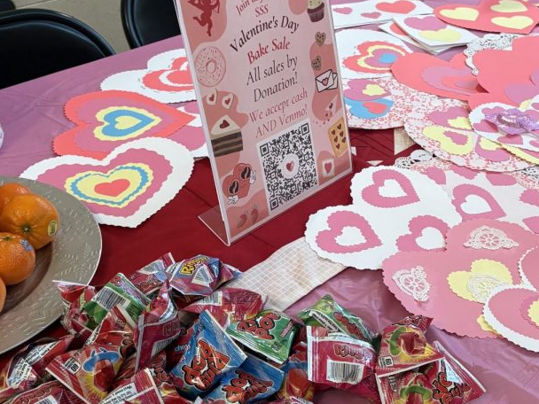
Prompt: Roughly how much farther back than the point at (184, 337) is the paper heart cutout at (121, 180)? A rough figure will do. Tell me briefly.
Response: Roughly 252 mm farther from the camera.

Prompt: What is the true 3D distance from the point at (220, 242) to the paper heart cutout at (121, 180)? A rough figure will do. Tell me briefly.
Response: approx 150 mm

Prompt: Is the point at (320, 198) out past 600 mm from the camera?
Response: yes

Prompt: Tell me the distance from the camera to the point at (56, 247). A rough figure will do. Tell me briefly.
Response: Looks like 866 mm.

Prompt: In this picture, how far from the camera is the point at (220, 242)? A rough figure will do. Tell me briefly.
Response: It's about 914 mm away.

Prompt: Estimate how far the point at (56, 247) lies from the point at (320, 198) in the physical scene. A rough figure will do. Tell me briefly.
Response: Straight line: 269 mm.

